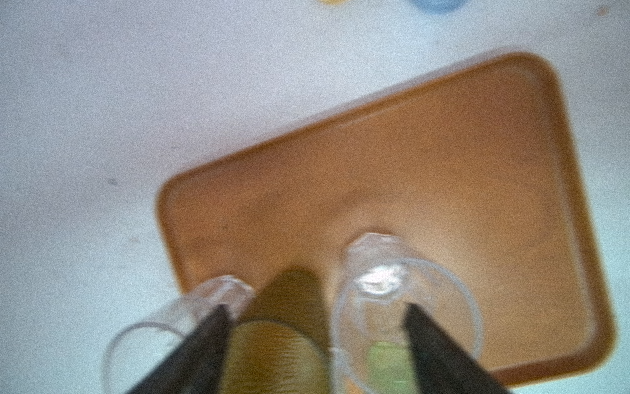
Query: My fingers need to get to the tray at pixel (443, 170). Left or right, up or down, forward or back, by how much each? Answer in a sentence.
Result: To land the fingertips on the tray at pixel (443, 170), translate the gripper 11.8 cm right, 1.4 cm up and 12.7 cm forward.
